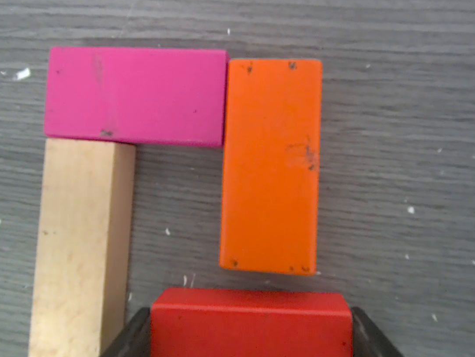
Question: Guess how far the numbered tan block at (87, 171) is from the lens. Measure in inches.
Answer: 3.6 inches.

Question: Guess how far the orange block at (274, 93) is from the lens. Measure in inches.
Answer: 3.4 inches.

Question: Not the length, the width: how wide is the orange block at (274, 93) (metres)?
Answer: 0.028 metres.

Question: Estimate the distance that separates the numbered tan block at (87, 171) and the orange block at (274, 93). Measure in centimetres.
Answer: 6.3 centimetres.

